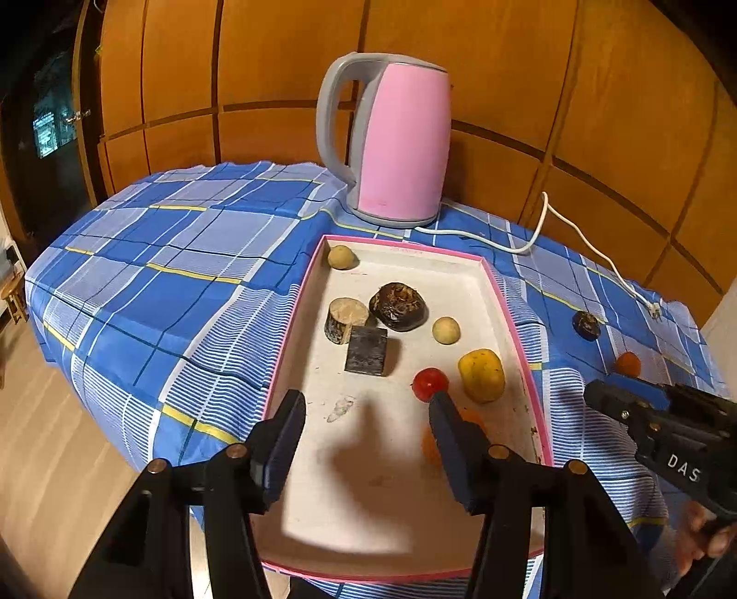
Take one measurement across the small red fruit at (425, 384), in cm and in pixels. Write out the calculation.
Actual span ≈ 2.7 cm
Endpoints: (413, 392), (445, 374)
Apparent span = √((445 − 413)² + (392 − 374)²) = 37 px
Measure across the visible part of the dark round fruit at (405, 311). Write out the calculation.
Actual span ≈ 4.9 cm
Endpoints: (379, 289), (420, 325)
Apparent span = √((420 − 379)² + (325 − 289)²) = 55 px
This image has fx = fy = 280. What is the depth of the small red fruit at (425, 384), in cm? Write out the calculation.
Distance = focal length × actual span / apparent span = 280 × 2.7 / 37 = 20.4 cm
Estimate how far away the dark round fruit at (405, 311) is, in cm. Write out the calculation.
Distance = focal length × actual span / apparent span = 280 × 4.9 / 55 = 24.9 cm
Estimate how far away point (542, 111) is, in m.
0.330
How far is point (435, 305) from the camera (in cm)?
28.4
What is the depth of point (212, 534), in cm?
4.3
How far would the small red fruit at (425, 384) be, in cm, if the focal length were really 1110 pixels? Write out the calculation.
Distance = focal length × actual span / apparent span = 1110 × 2.7 / 37 = 81.0 cm
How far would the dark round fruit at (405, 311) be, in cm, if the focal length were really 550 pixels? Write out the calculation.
Distance = focal length × actual span / apparent span = 550 × 4.9 / 55 = 49.0 cm
